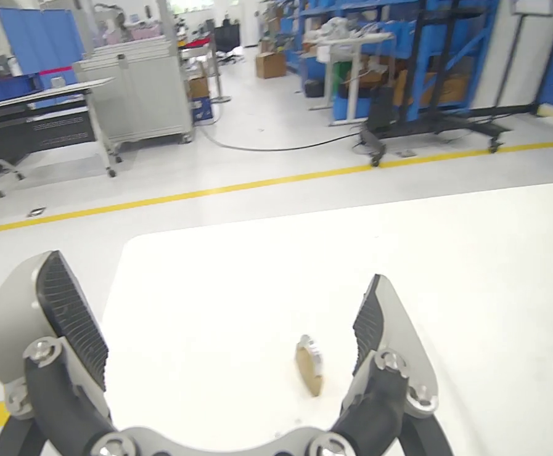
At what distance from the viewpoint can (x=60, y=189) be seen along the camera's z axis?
222.5 centimetres

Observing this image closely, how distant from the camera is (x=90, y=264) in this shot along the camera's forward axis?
1473mm

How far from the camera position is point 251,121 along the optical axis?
327.9cm

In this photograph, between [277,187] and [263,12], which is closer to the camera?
[277,187]

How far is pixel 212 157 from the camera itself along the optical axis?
2.56 metres

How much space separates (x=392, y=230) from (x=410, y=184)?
1681 millimetres

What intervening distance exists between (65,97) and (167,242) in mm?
2561

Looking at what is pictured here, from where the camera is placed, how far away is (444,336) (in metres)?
0.34

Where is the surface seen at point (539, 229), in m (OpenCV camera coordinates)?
(0.409, 0.003, 0.501)

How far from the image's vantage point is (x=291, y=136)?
2.85 metres

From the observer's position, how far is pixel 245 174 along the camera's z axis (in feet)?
7.46

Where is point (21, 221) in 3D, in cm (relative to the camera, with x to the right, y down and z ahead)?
(-184.2, -7.0, 186.6)

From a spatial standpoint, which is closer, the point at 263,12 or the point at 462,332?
the point at 462,332

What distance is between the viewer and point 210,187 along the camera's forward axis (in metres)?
2.13

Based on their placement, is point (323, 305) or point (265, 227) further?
point (265, 227)

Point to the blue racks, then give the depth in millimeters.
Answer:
(304,21), 4772 millimeters

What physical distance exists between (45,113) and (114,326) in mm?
2619

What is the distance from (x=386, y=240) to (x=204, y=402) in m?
0.35
